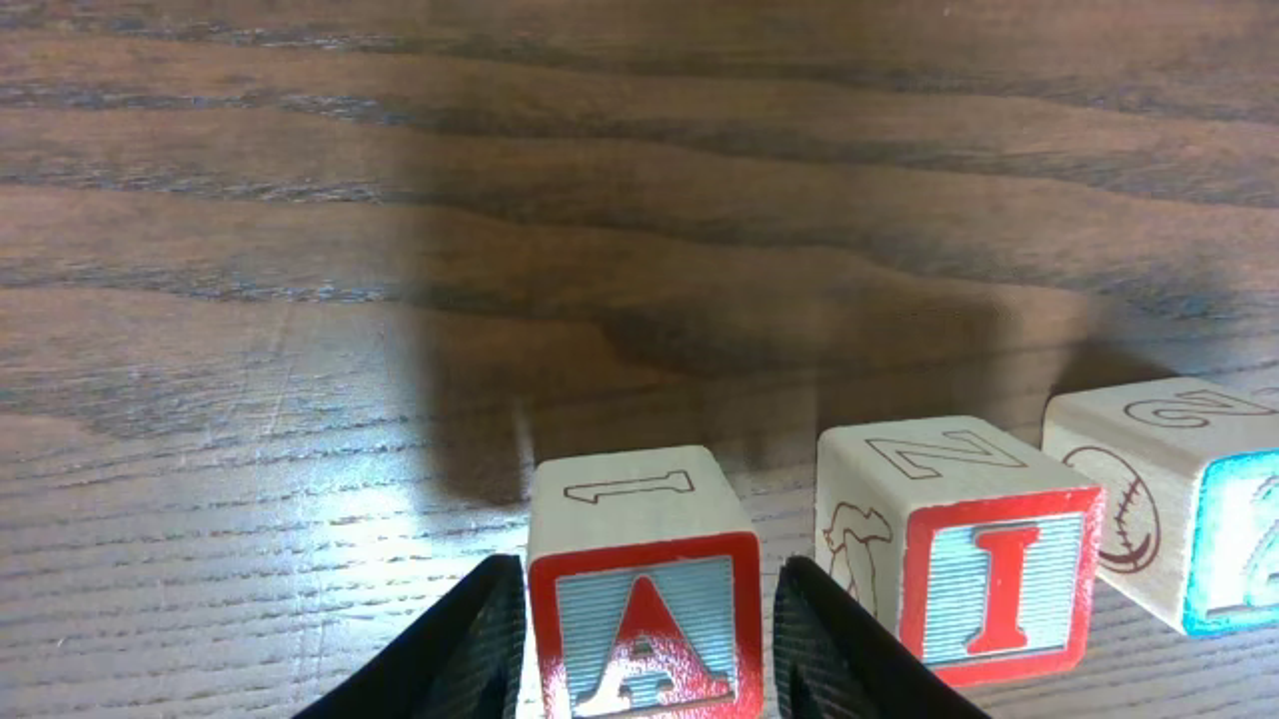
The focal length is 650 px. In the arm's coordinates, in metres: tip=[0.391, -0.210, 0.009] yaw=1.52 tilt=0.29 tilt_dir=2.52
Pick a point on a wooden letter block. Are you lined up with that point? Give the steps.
Wooden letter block: pixel (1170, 438)
Spot straight below the gripper: (638, 590)
Error right in the image: about 0.079 m
Error up in the image: about 0.022 m
Image right, in the arm's axes = (cos(yaw), sin(yaw)) = (cos(1.52), sin(1.52)) = (0.051, 0.999)
Image up, in the arm's axes = (-sin(yaw), cos(yaw)) = (-0.999, 0.051)
Move = error right * image right + error up * image up = 0.079 * (0.051, 0.999) + 0.022 * (-0.999, 0.051) = (-0.018, 0.080) m
New position = tip + move = (0.391, -0.210) + (-0.018, 0.080) = (0.373, -0.130) m
Length of the move = sqrt((-0.018)^2 + 0.080^2) = 0.082 m
Lined up (within 0.02 m)? 0.082 >= 0.02, so no
